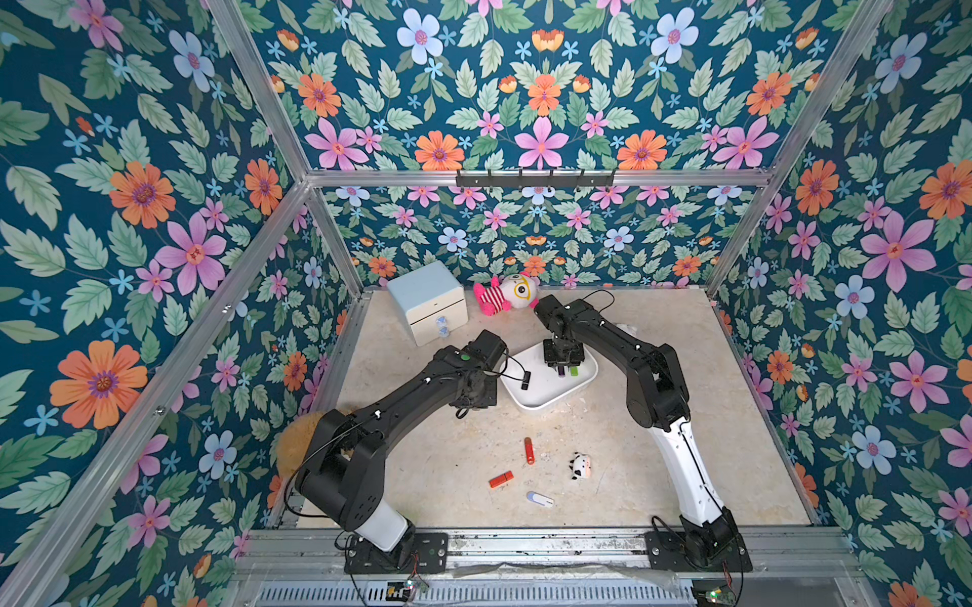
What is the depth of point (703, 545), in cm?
65.5
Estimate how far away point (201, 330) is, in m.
0.628
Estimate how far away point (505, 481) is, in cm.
84.3
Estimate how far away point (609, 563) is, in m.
0.741
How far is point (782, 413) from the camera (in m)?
0.951
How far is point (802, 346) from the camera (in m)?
0.892
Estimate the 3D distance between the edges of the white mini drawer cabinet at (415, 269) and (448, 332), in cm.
20.1
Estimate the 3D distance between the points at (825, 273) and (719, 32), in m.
0.554
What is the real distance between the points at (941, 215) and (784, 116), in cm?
40.3
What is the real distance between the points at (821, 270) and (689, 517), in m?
0.621
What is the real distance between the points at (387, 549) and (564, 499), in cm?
38.3
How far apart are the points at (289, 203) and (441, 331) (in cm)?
48.7
